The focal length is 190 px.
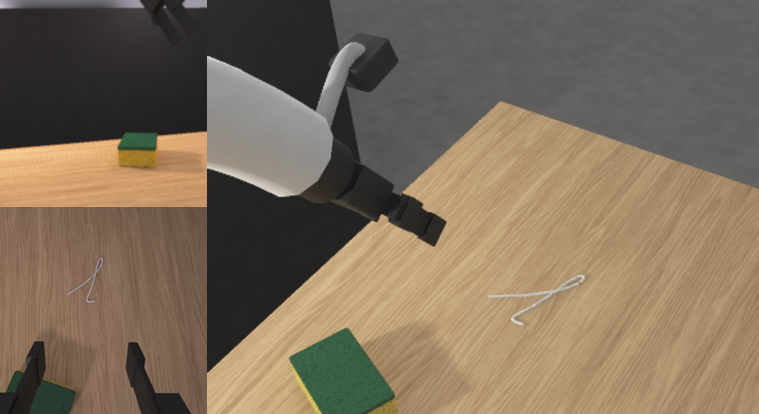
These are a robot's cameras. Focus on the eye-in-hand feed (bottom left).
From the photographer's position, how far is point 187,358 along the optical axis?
1.378ft

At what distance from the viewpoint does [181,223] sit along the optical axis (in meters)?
0.507

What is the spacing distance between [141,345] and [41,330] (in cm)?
21.0

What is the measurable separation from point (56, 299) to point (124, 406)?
10.06 inches

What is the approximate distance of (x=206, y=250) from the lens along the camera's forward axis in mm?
501

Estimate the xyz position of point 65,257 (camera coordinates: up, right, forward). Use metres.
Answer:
(0.120, -0.087, 0.415)

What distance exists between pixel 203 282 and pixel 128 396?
327 millimetres

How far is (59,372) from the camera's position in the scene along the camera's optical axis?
35.6 centimetres

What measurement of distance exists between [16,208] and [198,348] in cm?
52.2

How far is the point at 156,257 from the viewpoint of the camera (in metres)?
0.465

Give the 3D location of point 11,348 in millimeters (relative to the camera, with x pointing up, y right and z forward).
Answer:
(-73, -177, 347)

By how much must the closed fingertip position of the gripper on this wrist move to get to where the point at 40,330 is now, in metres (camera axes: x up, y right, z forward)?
(-0.004, -0.114, 0.220)

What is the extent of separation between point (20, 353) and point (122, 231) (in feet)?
1.198

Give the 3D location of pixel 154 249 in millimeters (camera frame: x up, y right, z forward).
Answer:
(151, 125, 469)

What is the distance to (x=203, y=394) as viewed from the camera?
40.8 cm

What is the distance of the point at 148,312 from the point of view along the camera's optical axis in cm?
42.6

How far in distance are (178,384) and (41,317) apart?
0.318 m

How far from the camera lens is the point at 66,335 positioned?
0.376m

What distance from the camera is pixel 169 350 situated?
0.415m
